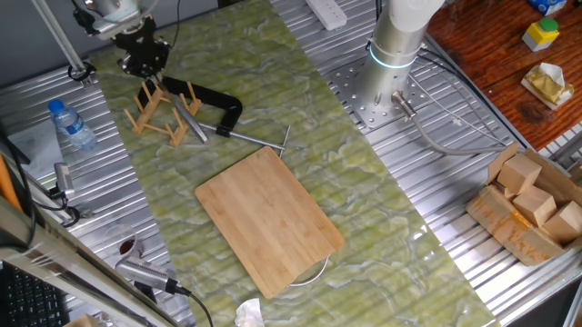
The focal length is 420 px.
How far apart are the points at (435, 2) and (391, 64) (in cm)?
20.9
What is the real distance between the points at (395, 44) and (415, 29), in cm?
6.3
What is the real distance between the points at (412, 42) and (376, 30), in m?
0.098
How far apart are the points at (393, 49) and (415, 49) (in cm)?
5.8
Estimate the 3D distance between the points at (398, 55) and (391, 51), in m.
0.023
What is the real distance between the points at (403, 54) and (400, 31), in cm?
7.9
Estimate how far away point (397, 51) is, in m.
1.031
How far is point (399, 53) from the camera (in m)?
1.036
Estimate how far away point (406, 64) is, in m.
1.079
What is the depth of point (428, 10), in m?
0.911
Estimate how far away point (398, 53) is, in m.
1.036
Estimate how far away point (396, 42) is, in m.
1.008
